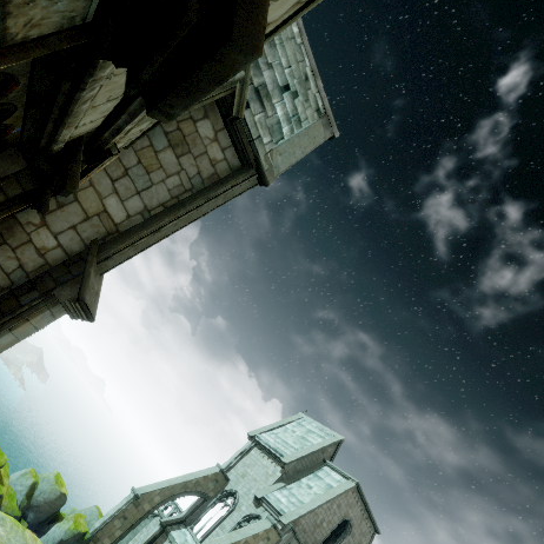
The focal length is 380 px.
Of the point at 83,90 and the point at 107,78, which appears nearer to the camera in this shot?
the point at 83,90

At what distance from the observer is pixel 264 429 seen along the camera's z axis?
108 feet

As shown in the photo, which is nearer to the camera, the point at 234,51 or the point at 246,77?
the point at 234,51

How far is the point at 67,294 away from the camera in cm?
726

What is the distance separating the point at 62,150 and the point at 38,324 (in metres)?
4.84

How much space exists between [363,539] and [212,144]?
107 ft

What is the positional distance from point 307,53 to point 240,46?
14.0 m

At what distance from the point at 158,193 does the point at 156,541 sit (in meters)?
28.0

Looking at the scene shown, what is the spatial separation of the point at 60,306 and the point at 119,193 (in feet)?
9.23

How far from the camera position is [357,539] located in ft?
94.5

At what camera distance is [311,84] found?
44.5 ft

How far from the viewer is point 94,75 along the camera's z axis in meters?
2.16

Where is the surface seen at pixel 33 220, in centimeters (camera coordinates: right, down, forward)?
(-488, -104, 733)

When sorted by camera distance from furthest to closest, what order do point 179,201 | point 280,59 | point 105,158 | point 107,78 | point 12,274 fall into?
point 280,59 → point 179,201 → point 12,274 → point 105,158 → point 107,78

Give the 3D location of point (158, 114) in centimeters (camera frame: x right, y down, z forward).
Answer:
(-53, -71, 175)

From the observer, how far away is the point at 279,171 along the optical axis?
1127 centimetres

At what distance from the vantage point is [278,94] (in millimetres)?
11711

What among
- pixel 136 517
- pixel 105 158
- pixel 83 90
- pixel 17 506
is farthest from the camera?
pixel 136 517

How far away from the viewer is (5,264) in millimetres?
7041

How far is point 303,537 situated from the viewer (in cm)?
2516

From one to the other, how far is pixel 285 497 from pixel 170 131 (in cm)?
2662

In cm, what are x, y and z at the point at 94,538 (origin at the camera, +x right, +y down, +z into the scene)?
(-1204, 1808, 2288)

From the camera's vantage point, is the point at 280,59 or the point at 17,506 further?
the point at 17,506
